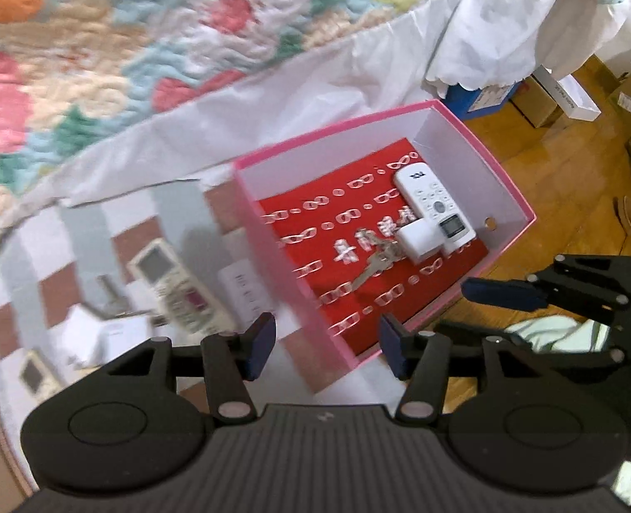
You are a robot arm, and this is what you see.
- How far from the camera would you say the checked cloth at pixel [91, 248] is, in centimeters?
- Maybe 32.0 centimeters.
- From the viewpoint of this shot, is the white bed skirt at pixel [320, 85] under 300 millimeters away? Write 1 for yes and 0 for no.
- 0
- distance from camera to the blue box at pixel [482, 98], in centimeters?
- Roughly 45.3 centimeters.
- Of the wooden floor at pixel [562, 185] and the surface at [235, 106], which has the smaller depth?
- The surface at [235, 106], it seems.
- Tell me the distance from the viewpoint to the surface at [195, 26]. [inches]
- 8.0 inches from the camera.
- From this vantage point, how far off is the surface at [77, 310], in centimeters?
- 26.7 centimeters, roughly.
